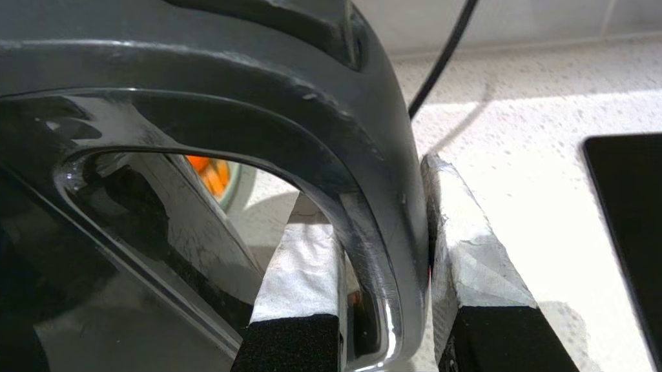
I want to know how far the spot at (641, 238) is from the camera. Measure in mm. 276 mm
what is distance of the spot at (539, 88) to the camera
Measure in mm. 382 mm
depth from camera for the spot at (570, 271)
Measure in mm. 277 mm
